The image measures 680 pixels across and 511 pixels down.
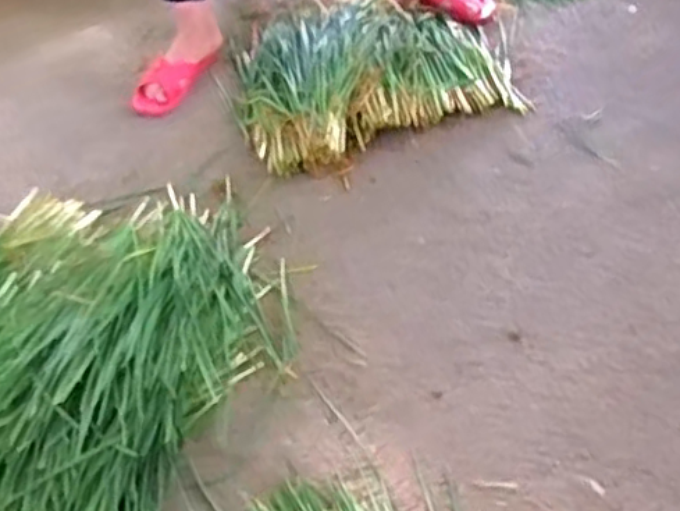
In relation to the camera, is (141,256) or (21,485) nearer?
(21,485)

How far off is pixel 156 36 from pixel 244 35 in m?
0.196

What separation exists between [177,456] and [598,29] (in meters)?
1.160

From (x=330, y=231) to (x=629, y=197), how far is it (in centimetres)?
45.7

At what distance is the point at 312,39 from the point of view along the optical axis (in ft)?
5.172

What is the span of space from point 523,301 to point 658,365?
19.1cm

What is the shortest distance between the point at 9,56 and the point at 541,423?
4.418 feet

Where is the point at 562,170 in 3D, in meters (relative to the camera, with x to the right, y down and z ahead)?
(0.354, -0.135, 1.346)

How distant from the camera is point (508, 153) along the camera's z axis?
54.50 inches

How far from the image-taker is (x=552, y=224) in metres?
1.247

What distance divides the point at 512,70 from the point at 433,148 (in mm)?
286

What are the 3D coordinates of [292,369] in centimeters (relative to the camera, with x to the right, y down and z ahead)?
(-6.1, 14.8, 110.3)

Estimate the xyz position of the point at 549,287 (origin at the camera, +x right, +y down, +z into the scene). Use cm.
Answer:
(28.7, 4.4, 115.7)

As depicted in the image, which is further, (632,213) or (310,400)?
(632,213)

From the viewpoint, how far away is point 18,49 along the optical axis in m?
1.791

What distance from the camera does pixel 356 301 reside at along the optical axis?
1.185m

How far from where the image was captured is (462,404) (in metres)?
1.036

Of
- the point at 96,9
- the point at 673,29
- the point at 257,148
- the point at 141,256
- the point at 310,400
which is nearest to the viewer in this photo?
the point at 310,400

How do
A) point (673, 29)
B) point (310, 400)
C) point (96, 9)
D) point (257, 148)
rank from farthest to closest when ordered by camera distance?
point (96, 9) → point (673, 29) → point (257, 148) → point (310, 400)

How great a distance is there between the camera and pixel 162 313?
111.2 cm

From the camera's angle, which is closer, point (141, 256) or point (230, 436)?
point (230, 436)

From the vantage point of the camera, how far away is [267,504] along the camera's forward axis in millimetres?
949

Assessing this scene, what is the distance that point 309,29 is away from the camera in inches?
63.48
